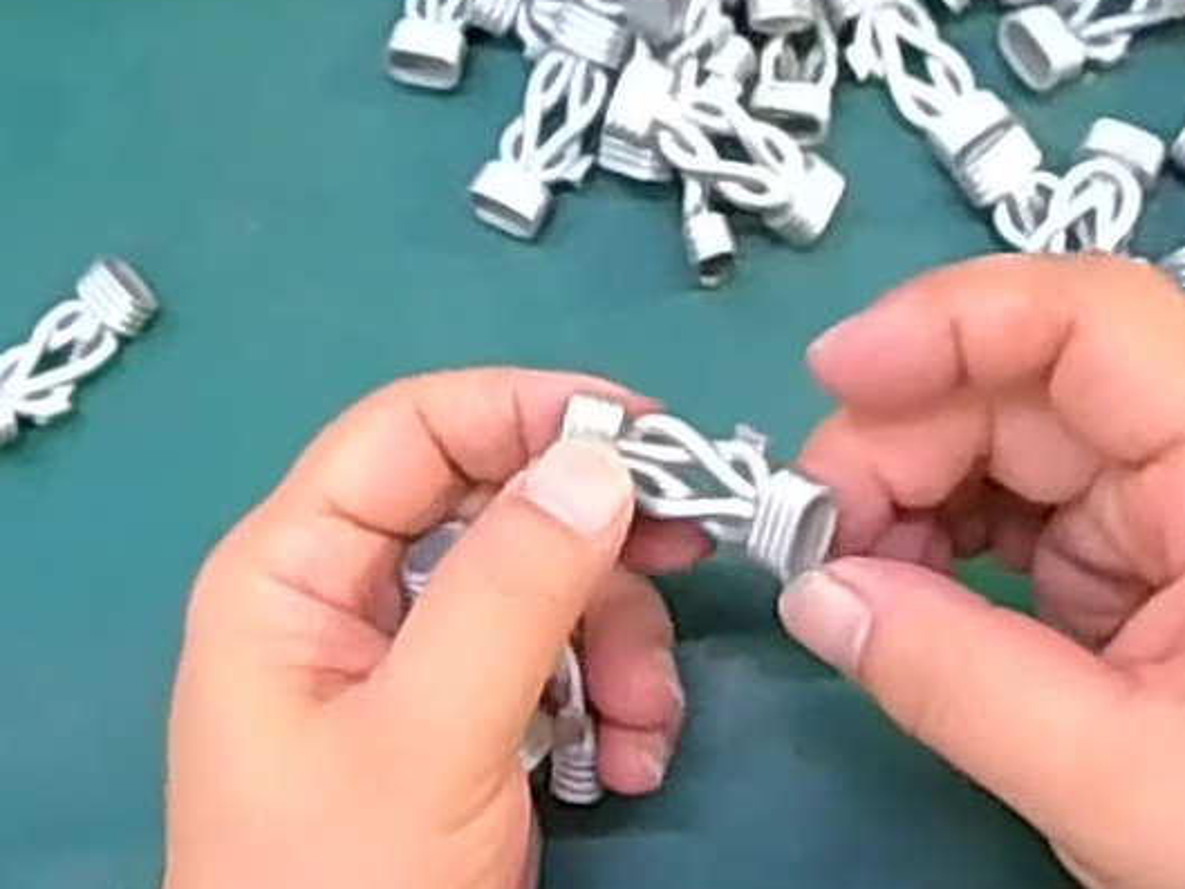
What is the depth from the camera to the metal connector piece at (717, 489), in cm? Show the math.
Edge pixels: (566, 406), (833, 539)
Real size across the view ~ 4.4 cm
Apparent size = sqrt((833 - 566)**2 + (539 - 406)**2) = 298 px
Focal length ~ 1680 px
Depth = focal length * real size / apparent size = 1680 * 4.4 / 298 = 24.8 cm
